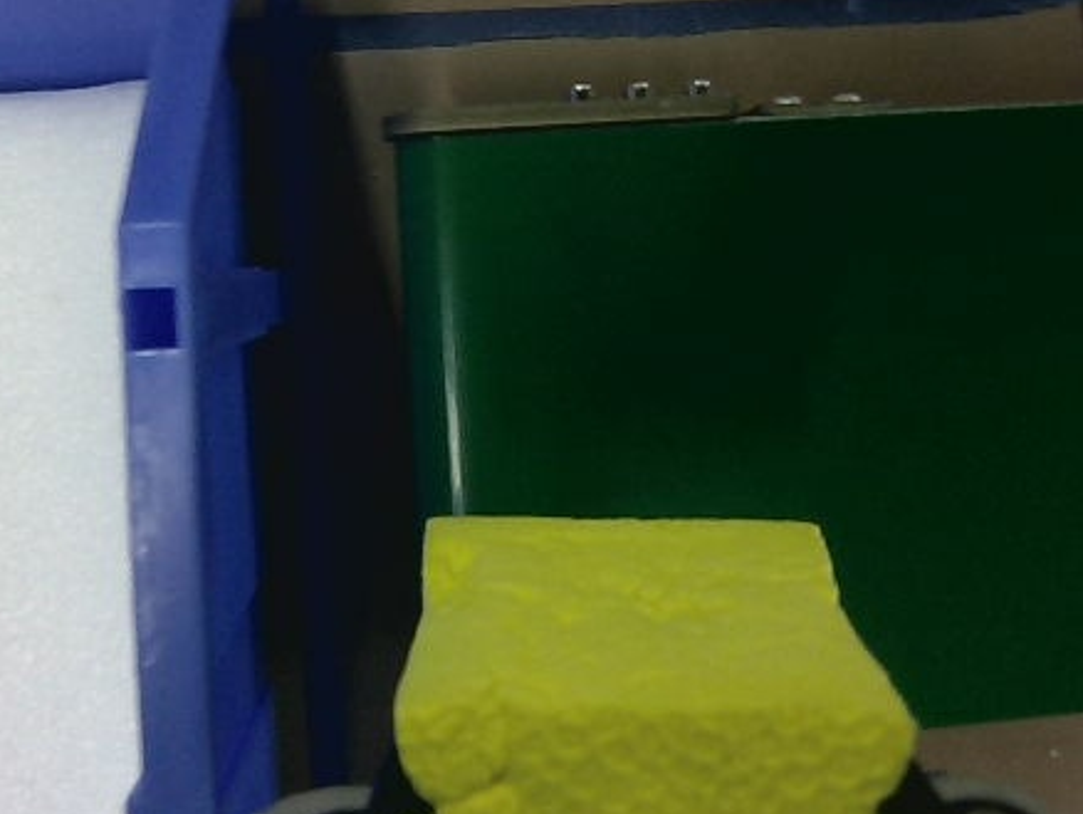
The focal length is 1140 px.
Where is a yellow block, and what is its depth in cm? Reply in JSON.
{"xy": [644, 696], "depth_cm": 12.9}
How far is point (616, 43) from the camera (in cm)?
31.8
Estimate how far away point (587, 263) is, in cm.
24.8
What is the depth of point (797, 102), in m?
0.32
